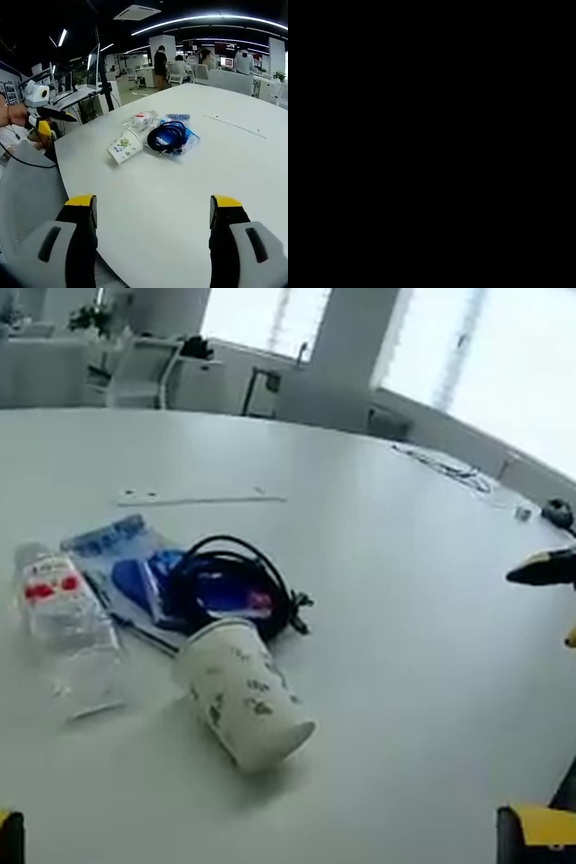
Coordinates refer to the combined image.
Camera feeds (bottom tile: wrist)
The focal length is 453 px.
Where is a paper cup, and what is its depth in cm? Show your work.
Location: (245, 694)
Endpoints: (200, 629), (281, 762)
Size in pixels = √((281 - 200)² + (762 - 629)²) = 156 px
Real size ≈ 9.7 cm
Depth = focal length · real size / size in pixels = 453 · 9.7 / 156 = 28.2 cm
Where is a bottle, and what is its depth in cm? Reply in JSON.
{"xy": [69, 629], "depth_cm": 28.4}
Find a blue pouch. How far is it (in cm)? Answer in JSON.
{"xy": [125, 569], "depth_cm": 41.8}
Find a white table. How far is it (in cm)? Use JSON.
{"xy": [463, 730], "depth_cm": 37.3}
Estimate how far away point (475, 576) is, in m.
0.700
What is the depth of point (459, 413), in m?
2.428
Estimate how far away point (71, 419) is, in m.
0.870
